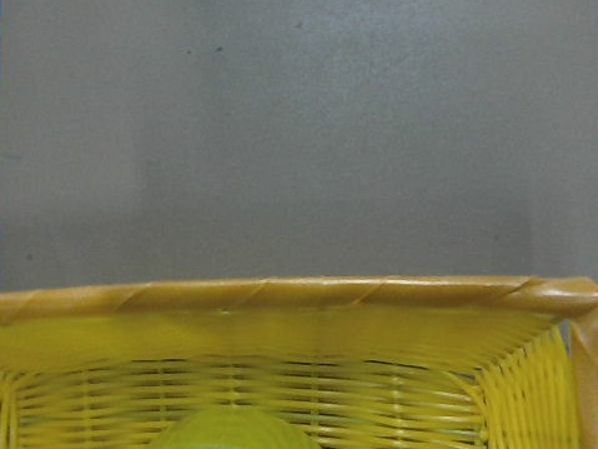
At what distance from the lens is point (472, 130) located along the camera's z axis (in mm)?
278

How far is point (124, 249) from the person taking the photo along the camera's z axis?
11.37 inches

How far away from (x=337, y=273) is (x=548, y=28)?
0.519ft

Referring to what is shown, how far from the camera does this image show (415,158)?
0.917 ft

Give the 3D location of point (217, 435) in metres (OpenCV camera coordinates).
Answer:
(-0.032, 0.084, 0.230)

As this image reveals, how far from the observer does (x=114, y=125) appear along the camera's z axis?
295mm

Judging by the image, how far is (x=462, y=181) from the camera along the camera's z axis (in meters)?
0.276

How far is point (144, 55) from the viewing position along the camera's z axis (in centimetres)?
29.7

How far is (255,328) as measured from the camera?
23.5 cm

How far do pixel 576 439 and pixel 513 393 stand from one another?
0.038 meters

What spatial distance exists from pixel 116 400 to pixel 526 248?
20.6cm

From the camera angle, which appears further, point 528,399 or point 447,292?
point 528,399

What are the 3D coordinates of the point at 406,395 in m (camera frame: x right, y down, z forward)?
(0.049, 0.078, 0.259)

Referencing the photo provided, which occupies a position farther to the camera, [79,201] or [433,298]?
[79,201]

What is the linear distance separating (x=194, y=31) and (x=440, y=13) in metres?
0.123

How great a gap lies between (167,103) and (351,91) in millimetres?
91

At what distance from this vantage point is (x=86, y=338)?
24.2cm

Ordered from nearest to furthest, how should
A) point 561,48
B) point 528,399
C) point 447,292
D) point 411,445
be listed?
point 447,292, point 528,399, point 411,445, point 561,48

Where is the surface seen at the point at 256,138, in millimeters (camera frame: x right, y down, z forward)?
(-21, -42, 288)

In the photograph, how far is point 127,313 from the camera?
21.8 cm

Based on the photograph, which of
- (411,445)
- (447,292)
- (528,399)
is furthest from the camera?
(411,445)

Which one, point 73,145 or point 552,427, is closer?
point 552,427

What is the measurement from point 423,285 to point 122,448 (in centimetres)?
16.4
